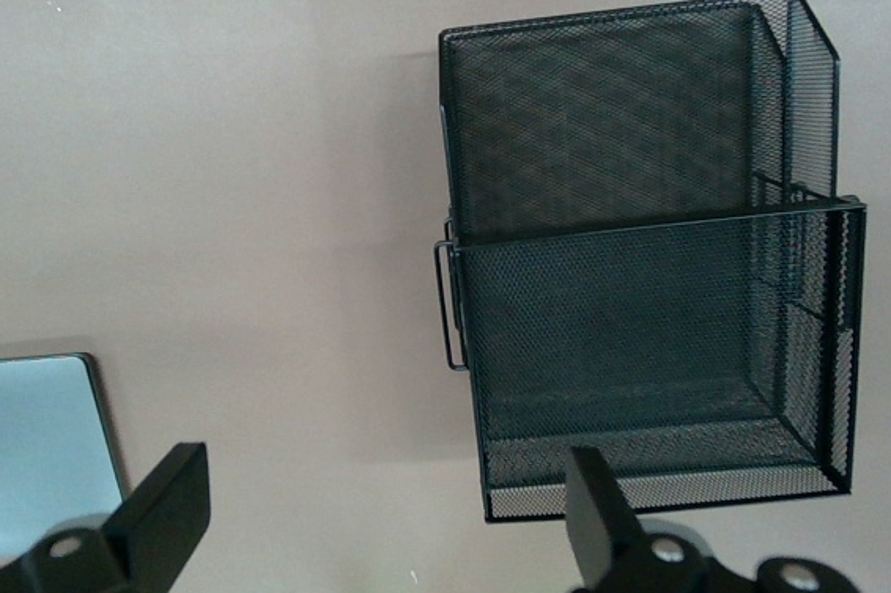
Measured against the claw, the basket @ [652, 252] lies right.
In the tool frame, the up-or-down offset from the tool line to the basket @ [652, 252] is 0.8 centimeters up.
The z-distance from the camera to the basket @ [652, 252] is 52.0 centimeters.
